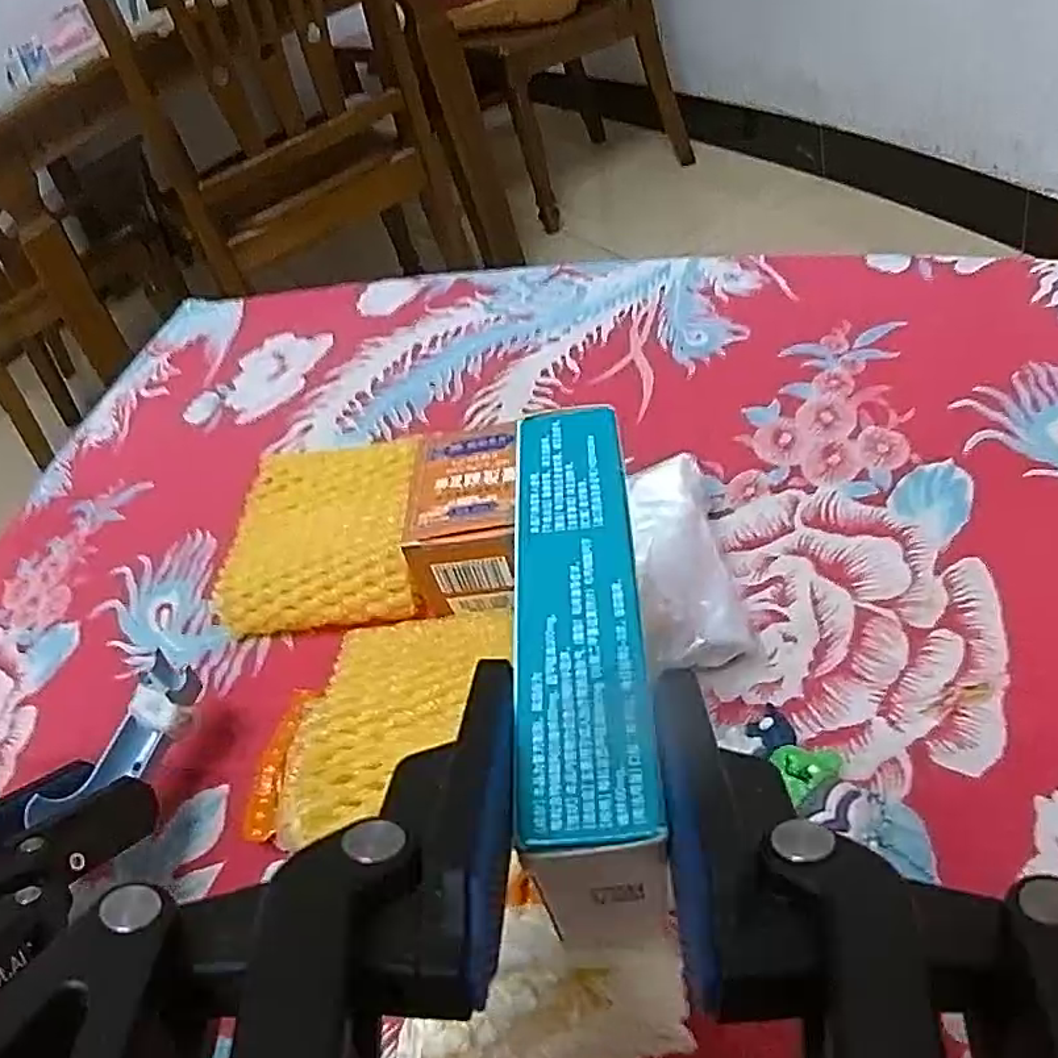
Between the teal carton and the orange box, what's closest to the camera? the teal carton
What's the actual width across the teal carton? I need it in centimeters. approximately 1.9 cm
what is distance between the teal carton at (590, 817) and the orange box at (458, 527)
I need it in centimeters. approximately 13.9 cm
